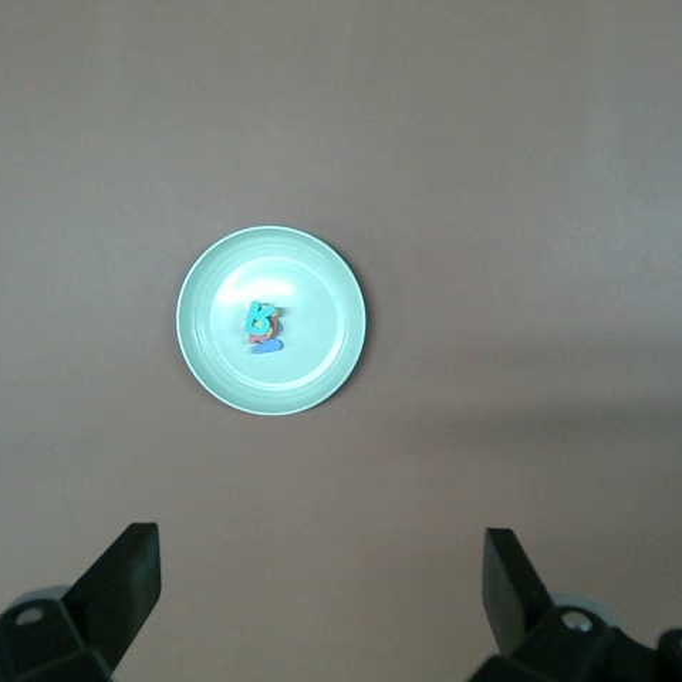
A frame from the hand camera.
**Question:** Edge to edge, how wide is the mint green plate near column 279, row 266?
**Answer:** approximately 19.9 centimetres

